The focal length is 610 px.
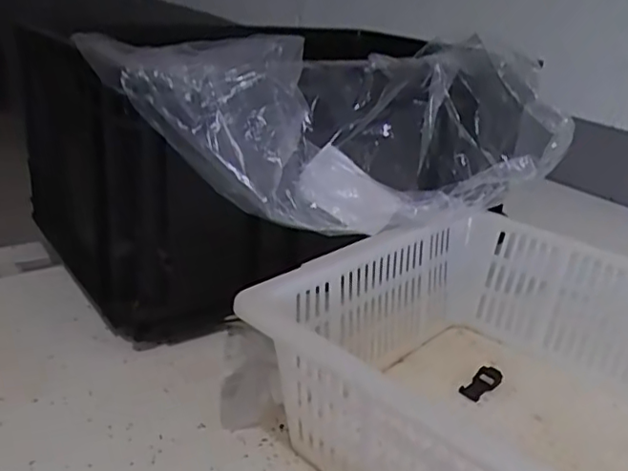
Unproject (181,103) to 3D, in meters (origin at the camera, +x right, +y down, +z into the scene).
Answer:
(-0.113, -0.113, 0.520)

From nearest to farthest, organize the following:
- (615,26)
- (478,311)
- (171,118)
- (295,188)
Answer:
(171,118), (295,188), (478,311), (615,26)

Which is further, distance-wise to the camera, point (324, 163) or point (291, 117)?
point (324, 163)

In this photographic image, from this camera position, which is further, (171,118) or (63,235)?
(63,235)

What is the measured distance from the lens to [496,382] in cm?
60.4

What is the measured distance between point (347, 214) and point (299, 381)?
0.218m

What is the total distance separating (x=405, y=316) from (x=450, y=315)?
0.303 feet

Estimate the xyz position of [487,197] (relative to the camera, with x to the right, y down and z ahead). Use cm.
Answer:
(18.9, -4.1, 66.5)

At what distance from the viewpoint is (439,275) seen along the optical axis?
2.246ft

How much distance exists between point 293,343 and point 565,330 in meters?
0.370

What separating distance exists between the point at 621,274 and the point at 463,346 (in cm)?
17.7

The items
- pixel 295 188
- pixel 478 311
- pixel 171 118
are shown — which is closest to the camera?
pixel 171 118

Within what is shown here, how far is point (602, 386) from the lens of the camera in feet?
2.020

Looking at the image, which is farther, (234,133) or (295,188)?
(295,188)

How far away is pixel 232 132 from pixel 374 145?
0.647 ft

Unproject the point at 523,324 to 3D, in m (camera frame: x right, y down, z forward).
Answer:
(0.236, 0.100, 0.685)

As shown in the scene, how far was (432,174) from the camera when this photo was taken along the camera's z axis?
0.711 meters

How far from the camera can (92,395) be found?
0.552 metres

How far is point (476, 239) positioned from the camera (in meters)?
0.688

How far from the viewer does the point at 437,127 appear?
2.314 ft

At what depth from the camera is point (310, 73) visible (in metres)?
0.655

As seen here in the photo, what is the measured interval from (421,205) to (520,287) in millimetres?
164

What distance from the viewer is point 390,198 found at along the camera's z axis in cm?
63.4
